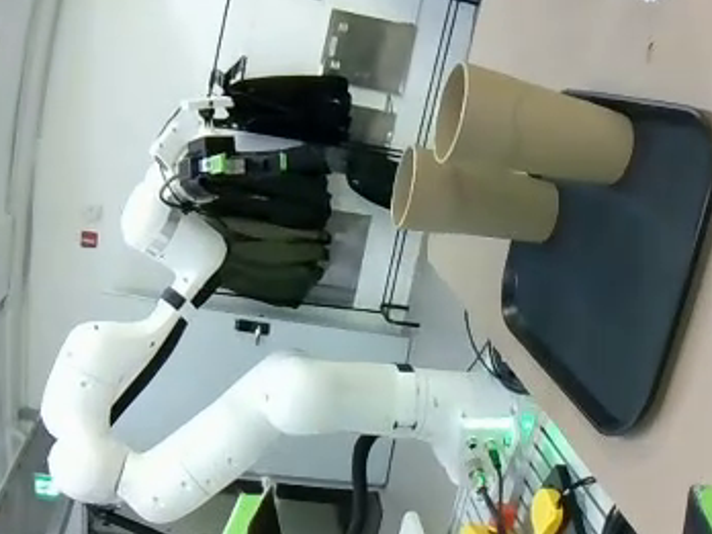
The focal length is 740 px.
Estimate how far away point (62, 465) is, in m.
0.97
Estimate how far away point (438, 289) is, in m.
4.15
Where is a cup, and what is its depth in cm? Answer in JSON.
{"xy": [504, 121], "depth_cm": 57.0}
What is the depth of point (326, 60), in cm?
410.7
